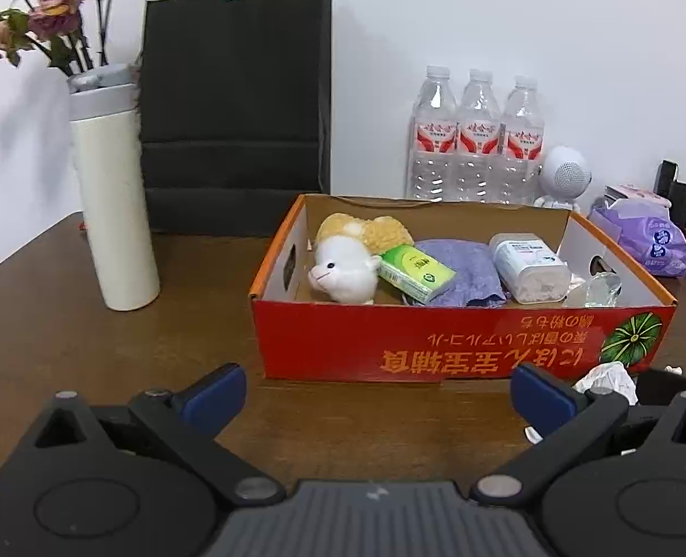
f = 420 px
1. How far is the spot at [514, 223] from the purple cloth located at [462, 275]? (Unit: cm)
I'd say 12.6 cm.
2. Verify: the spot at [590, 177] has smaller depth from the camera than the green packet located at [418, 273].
No.
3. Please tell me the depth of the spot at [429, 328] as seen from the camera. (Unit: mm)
264 mm from the camera.
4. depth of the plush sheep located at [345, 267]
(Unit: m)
Looks like 0.365 m.
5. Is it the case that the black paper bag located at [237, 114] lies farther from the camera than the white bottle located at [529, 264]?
Yes.
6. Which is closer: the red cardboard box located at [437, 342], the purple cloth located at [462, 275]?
The red cardboard box is the nearer one.
